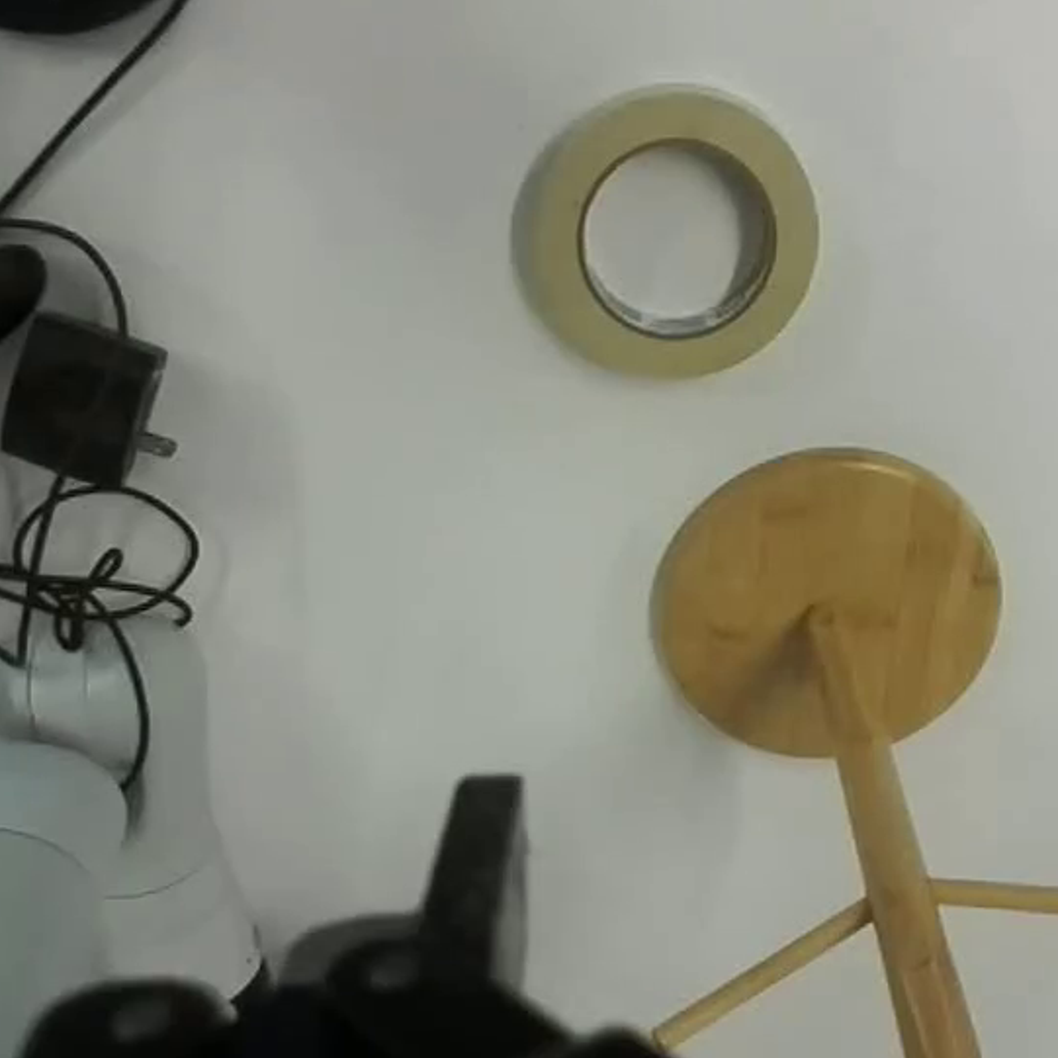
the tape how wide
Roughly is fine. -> 12 centimetres
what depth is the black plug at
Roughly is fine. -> 59 centimetres
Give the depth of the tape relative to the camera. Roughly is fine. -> 57 centimetres
